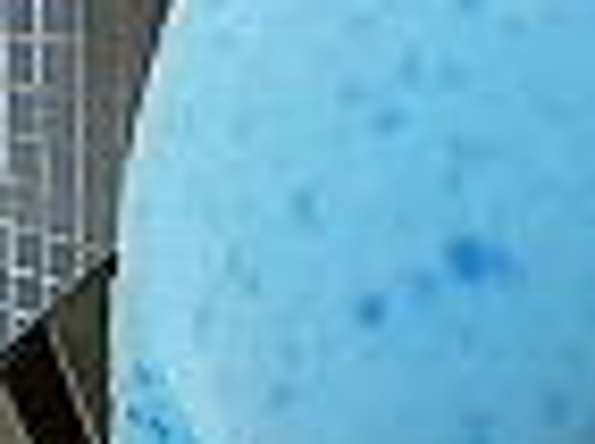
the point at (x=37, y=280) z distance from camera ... 0.789 m.
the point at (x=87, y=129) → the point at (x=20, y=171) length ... 0.111 m.
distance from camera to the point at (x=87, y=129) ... 0.712 m.
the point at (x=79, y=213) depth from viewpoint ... 0.740 m.
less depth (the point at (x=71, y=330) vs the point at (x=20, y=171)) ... The point at (x=71, y=330).
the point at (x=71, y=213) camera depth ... 0.744 m.
